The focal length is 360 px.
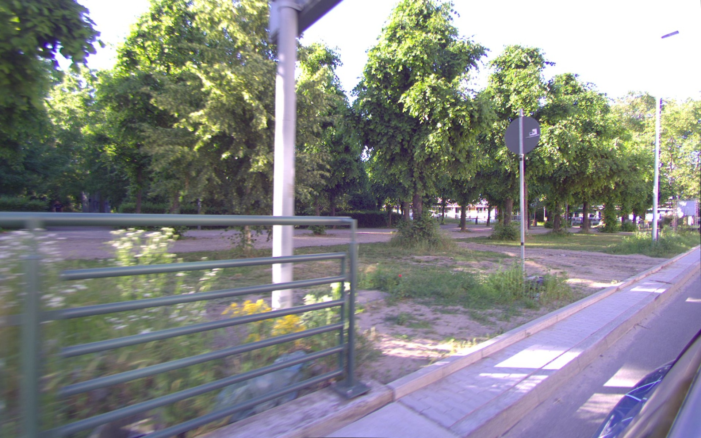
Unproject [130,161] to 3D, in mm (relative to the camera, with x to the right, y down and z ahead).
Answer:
(-11822, -2846, 19932)

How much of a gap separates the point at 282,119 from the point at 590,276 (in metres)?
7.87

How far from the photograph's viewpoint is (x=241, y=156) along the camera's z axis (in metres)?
9.44

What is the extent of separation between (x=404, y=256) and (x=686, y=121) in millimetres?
57844

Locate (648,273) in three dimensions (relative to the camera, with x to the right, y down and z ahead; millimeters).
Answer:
(7123, 1326, 8530)

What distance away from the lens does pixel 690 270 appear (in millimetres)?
9213

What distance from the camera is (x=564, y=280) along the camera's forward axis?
7.35 meters

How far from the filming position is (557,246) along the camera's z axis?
49.0 ft

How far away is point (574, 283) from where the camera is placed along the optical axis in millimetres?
7085

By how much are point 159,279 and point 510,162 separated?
15622mm

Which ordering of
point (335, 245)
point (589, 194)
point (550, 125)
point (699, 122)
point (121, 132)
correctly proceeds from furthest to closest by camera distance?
point (699, 122)
point (589, 194)
point (550, 125)
point (121, 132)
point (335, 245)

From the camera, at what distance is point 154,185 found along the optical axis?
9856mm

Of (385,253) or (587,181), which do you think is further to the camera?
(587,181)

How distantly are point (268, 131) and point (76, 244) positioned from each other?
8.17 meters

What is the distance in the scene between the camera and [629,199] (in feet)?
122

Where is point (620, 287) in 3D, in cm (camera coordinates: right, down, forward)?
(522, 132, 688)

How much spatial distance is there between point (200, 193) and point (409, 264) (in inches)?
209

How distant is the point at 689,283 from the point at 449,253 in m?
5.65

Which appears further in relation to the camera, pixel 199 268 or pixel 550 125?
pixel 550 125

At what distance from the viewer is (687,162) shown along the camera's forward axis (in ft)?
163

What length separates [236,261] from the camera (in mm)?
8875

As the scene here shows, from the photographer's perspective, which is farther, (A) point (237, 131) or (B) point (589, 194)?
(B) point (589, 194)

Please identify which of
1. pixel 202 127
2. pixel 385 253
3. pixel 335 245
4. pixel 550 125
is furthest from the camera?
pixel 550 125
